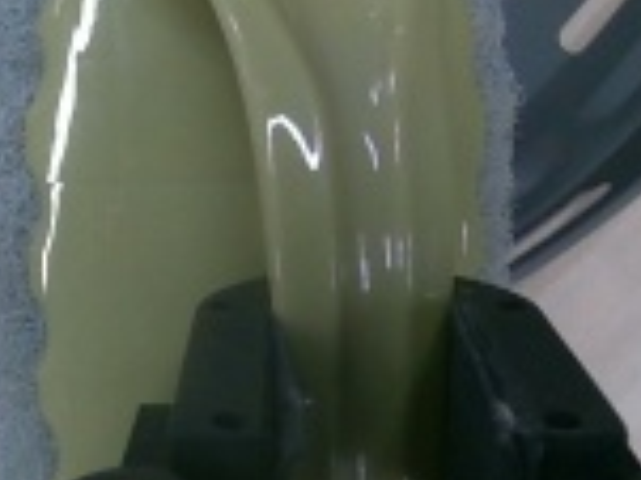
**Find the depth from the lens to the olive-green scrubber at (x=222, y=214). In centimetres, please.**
11.2 centimetres.

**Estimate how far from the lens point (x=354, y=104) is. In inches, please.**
It's roughly 4.2 inches from the lens.

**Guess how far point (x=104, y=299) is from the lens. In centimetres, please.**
11.3 centimetres.

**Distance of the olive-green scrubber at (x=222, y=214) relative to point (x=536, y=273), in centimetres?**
~15.9 centimetres

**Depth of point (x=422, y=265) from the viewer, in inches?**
Its depth is about 4.2 inches.

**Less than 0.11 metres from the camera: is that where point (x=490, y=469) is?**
yes

